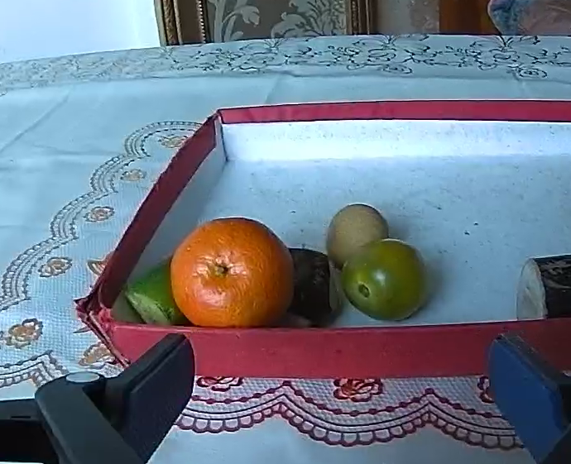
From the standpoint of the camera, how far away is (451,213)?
0.312 meters

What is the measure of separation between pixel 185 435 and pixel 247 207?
15.6 centimetres

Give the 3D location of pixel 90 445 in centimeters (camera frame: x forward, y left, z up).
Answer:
(7.9, 2.7, -2.9)

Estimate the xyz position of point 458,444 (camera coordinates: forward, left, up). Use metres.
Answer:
(0.193, -0.056, -0.072)

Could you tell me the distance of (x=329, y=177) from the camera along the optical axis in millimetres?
356

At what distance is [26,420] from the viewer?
9.1 cm

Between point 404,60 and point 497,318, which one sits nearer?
point 497,318

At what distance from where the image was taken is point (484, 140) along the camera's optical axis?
1.171ft

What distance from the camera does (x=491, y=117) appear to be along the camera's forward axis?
352 mm

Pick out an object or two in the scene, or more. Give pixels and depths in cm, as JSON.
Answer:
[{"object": "big orange", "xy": [232, 273], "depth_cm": 20.7}, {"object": "green round fruit", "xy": [385, 279], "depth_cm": 23.4}, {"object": "red tray", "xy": [474, 353], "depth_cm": 20.7}, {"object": "small tan fruit", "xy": [356, 229], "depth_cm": 26.7}, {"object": "green wedge", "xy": [151, 295], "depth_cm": 22.7}]

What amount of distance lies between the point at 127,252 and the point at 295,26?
854 millimetres

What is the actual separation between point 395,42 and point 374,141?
287 millimetres

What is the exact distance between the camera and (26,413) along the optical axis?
0.092m

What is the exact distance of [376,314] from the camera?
0.238 metres

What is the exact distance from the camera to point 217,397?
0.732ft

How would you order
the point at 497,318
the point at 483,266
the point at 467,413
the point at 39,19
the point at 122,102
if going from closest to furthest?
the point at 467,413
the point at 497,318
the point at 483,266
the point at 122,102
the point at 39,19

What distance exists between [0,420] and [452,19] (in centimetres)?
129.2

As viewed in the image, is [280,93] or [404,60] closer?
[280,93]
